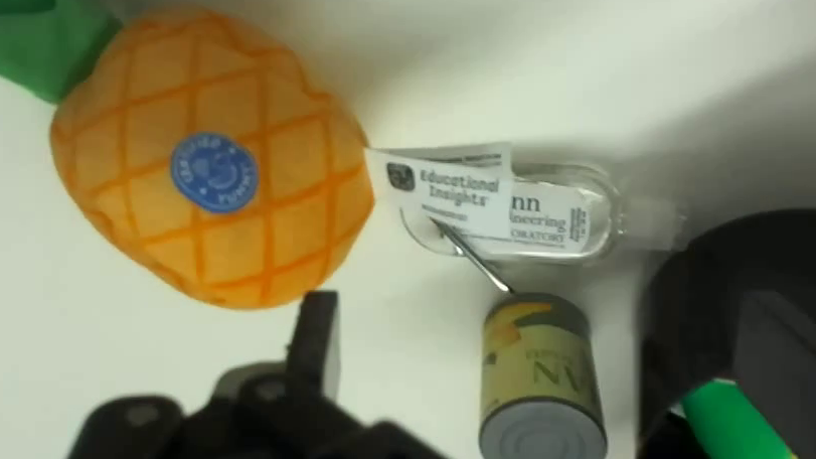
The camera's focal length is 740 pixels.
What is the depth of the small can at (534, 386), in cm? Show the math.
Actual span ≈ 4.1 cm
Opposite edges: (481, 388), (597, 385)
Span in pixels = √((597 - 481)² + (388 - 385)²) = 116 px
Depth = focal length × actual span / span in pixels = 740 × 4.1 / 116 = 26.2 cm
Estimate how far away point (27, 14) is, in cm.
22.3
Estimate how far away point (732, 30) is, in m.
0.239
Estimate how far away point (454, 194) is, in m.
0.215
